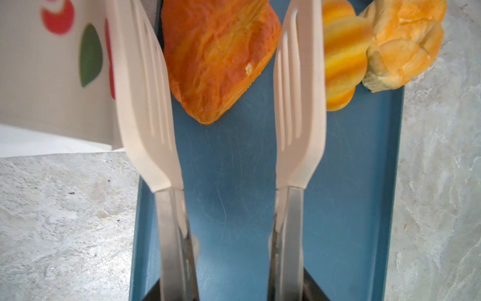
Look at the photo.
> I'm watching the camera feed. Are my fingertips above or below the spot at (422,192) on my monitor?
below
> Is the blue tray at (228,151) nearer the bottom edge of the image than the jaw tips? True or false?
false
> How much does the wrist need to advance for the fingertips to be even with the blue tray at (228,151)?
83mm
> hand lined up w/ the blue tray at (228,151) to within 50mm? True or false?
true
